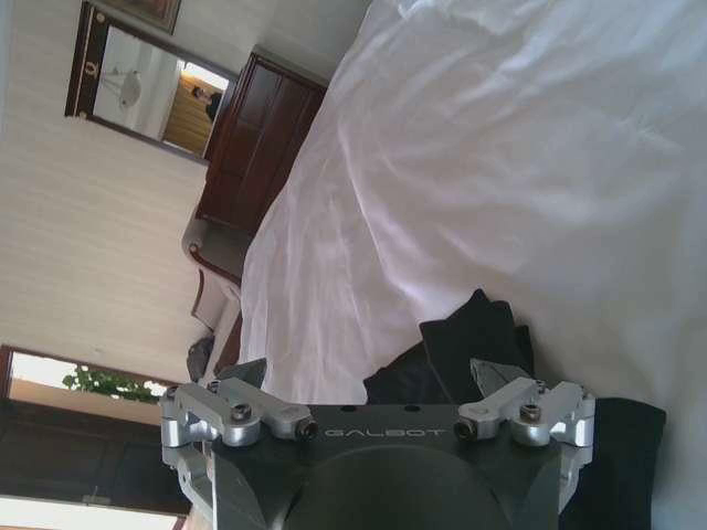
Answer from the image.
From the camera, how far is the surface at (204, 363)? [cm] 361.8 centimeters, roughly.
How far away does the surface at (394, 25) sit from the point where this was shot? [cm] Close to 83.3 centimeters.
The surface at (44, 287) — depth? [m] Estimated at 3.632 meters.
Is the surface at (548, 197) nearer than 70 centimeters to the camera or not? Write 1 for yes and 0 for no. 1
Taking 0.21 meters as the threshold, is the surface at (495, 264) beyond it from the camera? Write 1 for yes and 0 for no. 1
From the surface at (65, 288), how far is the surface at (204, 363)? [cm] roughly 136.8 centimeters
